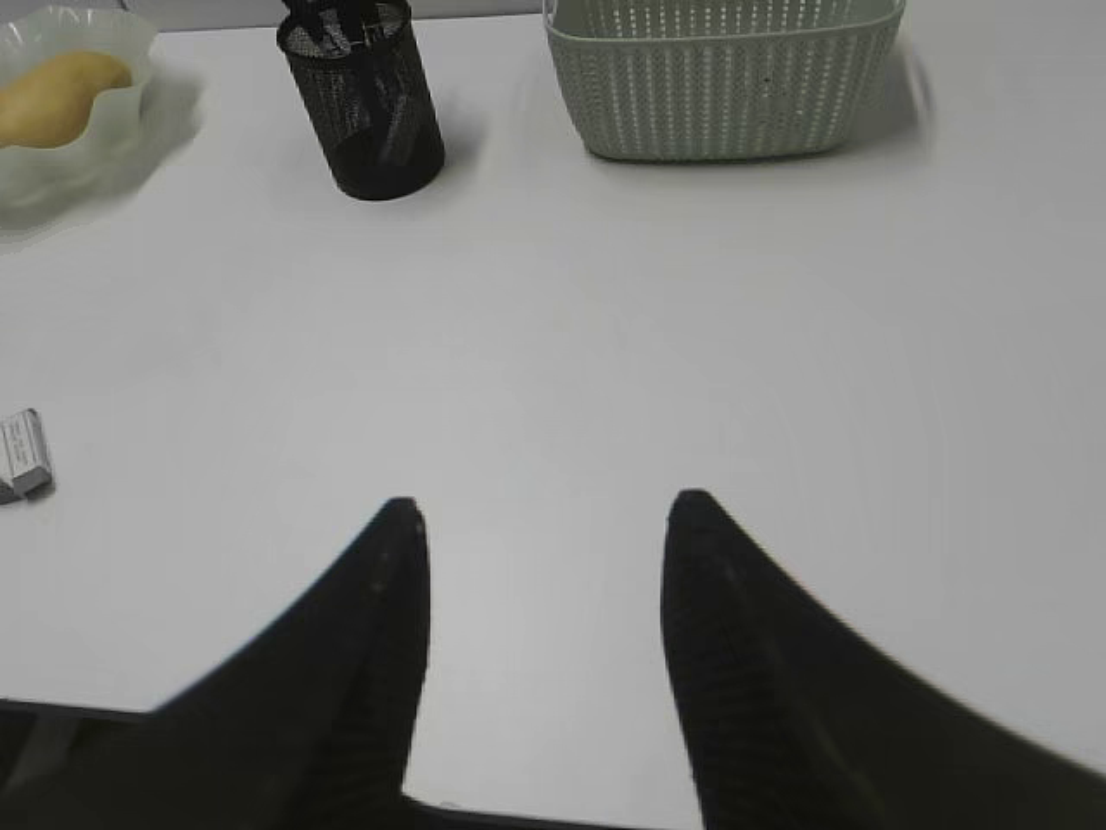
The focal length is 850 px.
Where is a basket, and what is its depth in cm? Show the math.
Position in the image: (728, 78)
Opposite edges: (559, 81), (882, 81)
Size in pixels = 882 - 559 = 323 px
Physical size ~ 17.7 cm
Distance = focal length * physical size / size in pixels = 850 * 17.7 / 323 = 46.6 cm
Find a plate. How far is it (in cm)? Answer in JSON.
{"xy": [85, 173], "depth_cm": 58.3}
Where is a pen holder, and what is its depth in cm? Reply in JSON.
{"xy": [363, 104], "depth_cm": 48.5}
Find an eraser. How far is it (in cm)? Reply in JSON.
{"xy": [19, 452], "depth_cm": 43.0}
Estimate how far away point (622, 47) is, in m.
0.450
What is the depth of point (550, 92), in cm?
57.7
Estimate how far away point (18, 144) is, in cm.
56.7
